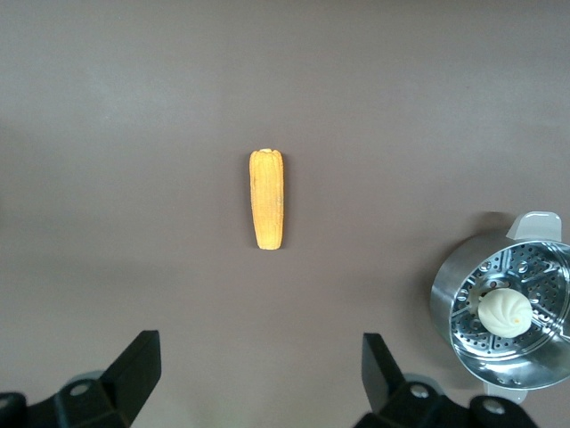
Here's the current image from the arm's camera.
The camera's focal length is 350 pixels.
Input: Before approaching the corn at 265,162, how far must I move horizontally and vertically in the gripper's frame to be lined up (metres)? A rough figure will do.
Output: left: 0.02 metres, then up: 0.10 metres
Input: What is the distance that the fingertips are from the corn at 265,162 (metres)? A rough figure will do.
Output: 0.37 metres
